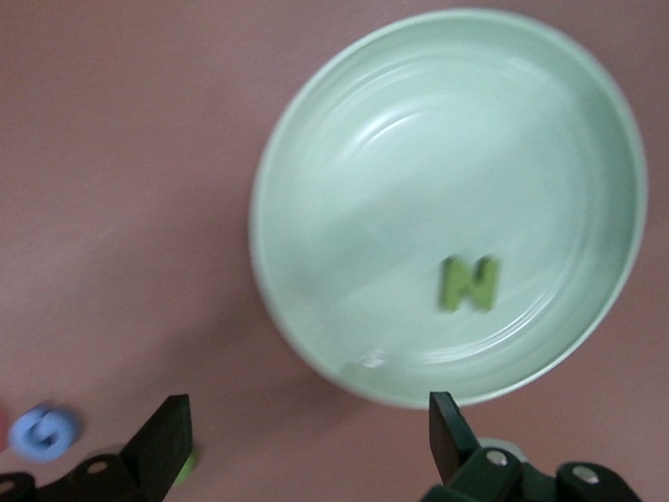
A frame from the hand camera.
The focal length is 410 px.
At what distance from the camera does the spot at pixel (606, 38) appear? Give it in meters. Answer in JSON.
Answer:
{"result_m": 0.209}
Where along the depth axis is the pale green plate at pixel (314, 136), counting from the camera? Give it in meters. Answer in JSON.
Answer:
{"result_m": 0.204}
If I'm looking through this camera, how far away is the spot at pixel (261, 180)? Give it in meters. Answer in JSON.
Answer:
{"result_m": 0.188}
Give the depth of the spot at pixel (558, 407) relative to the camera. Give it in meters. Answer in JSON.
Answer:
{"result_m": 0.261}
